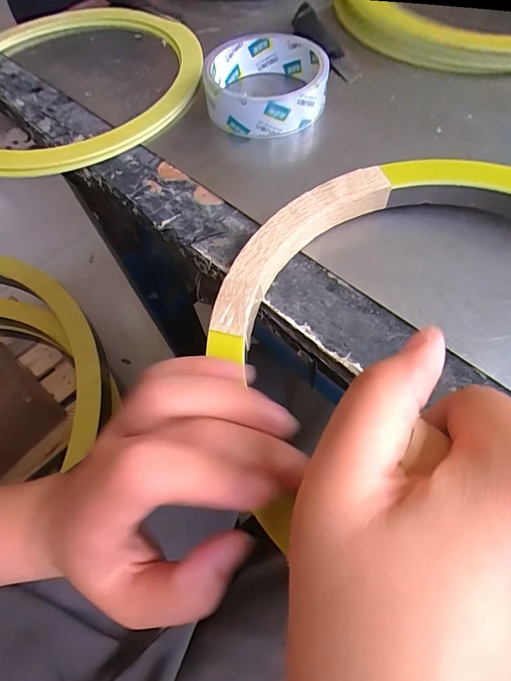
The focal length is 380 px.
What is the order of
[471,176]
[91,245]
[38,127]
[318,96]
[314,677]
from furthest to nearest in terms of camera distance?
[91,245]
[38,127]
[318,96]
[471,176]
[314,677]

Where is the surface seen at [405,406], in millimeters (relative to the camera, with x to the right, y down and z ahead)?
(37, 17, 95)

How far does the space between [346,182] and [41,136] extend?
0.771ft

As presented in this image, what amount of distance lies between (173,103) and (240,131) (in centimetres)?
5.9

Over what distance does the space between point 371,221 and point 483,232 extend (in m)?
0.06

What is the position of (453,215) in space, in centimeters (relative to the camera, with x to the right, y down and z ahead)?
(11.7, -7.4, 22.4)

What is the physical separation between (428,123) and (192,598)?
30.9cm

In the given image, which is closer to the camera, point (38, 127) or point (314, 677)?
point (314, 677)

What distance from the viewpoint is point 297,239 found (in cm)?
20.5

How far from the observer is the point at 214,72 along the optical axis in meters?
0.27

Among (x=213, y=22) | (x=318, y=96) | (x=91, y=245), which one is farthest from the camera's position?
(x=91, y=245)

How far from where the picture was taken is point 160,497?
0.381 ft

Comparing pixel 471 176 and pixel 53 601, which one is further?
pixel 53 601

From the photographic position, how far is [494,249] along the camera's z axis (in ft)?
0.69

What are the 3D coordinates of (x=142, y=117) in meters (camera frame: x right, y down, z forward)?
(-0.081, -0.159, 0.271)

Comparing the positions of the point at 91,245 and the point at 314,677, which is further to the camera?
the point at 91,245

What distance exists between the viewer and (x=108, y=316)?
134.2 cm

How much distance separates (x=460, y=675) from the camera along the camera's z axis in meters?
0.06

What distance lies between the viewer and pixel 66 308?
867mm

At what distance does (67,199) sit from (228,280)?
38.92 inches

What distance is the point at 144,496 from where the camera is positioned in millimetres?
115

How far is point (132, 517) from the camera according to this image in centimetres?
12.0

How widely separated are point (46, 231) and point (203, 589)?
1286mm
